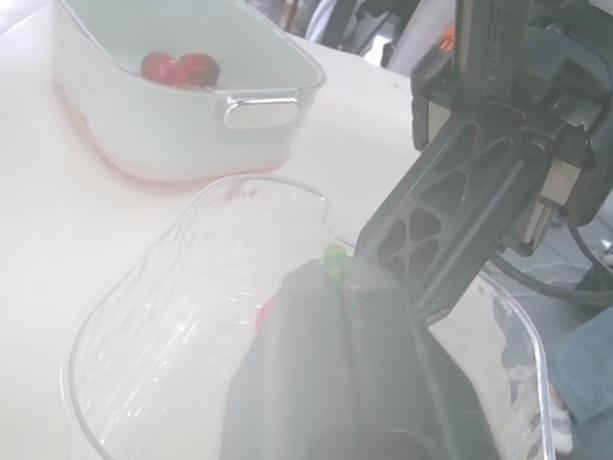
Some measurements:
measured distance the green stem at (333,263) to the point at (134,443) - 14.6 centimetres
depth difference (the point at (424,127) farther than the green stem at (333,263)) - 6.9 centimetres
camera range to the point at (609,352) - 110.6 centimetres
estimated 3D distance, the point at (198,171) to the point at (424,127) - 17.9 centimetres
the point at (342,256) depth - 8.6 centimetres
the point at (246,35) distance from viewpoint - 38.9 centimetres
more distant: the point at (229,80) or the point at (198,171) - the point at (229,80)
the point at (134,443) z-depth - 18.8 centimetres
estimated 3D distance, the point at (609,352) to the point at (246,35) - 107.8 centimetres
